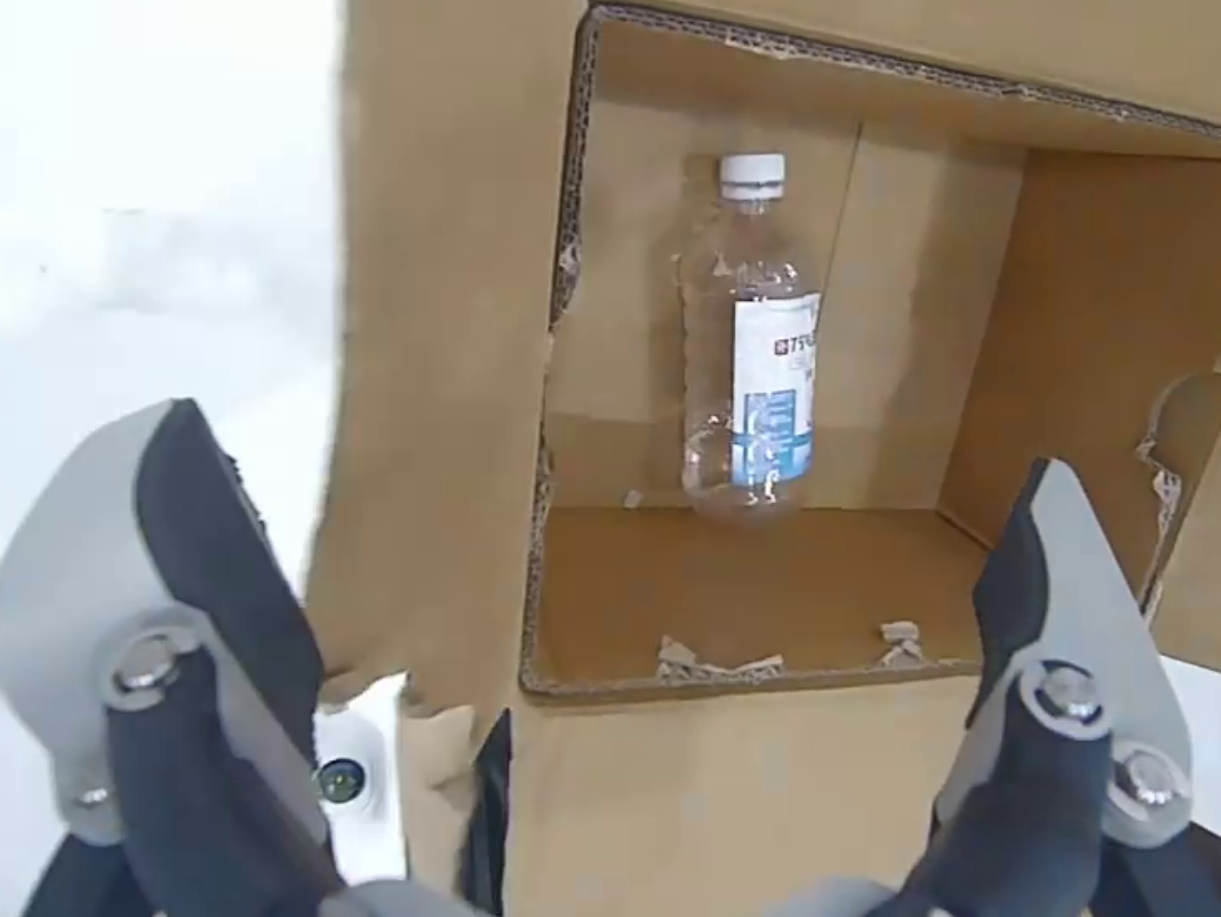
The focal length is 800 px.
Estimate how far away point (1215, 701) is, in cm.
196.0
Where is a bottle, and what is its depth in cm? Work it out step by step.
Location: (747, 290)
Endpoints: (747, 153), (753, 514)
Apparent size = √((753 - 747)² + (514 - 153)²) = 361 px
Real size ≈ 17.7 cm
Distance from the camera = focal length × real size / apparent size = 800 × 17.7 / 361 = 39.2 cm
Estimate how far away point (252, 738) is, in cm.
8.3
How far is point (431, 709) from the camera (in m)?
0.183
